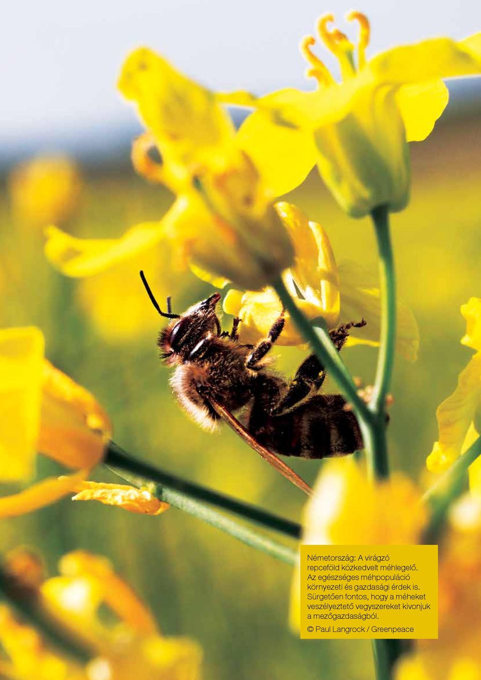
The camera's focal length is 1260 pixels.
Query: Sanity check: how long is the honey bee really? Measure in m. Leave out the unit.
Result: 0.018
